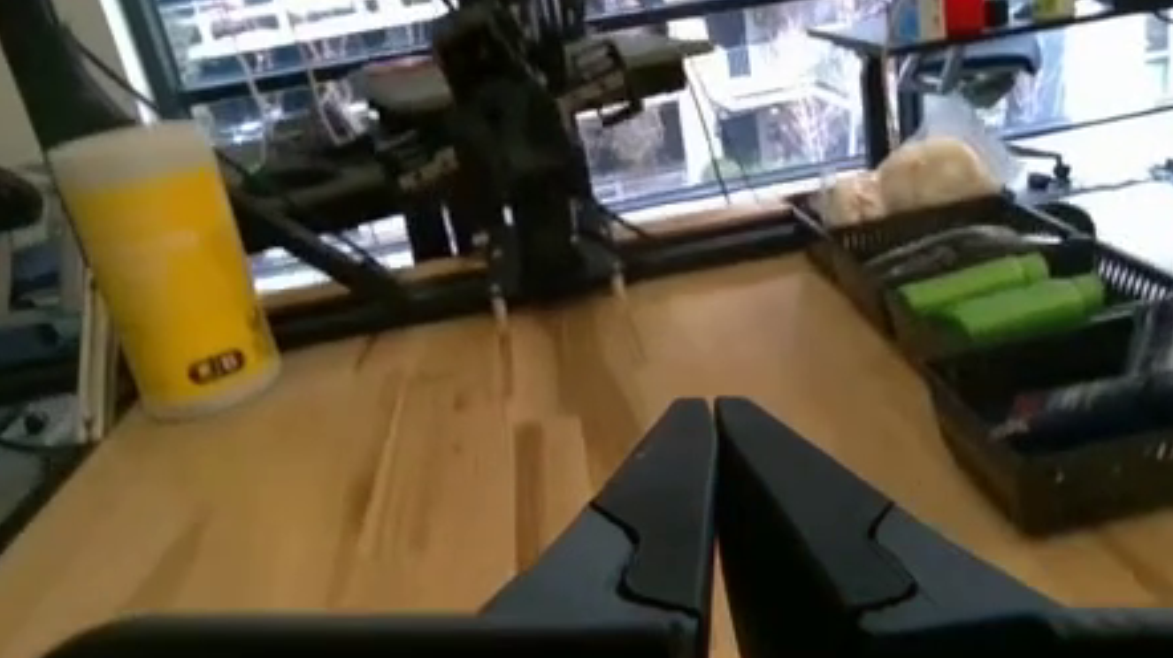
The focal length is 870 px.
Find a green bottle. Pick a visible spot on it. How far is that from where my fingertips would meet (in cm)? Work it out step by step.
Where the fingertips would meet: pixel (725, 425), depth ≈ 10.9 cm
Green bottle: pixel (938, 293), depth ≈ 54.6 cm
Ahead = object depth - fingertip depth = 54.6 - 10.9 = 43.7 cm
Right of the fingertips ≈ 17.7 cm
Down from the fingertips ≈ -0.9 cm
Straight-line distance = √(ahead² + right² + down²) = √(43.7² + 17.7² + (-0.9)²) = 47.2 cm
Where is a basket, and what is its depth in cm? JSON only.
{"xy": [1158, 468], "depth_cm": 38.4}
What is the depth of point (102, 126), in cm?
67.2
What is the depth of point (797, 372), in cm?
58.6
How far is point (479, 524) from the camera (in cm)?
47.7
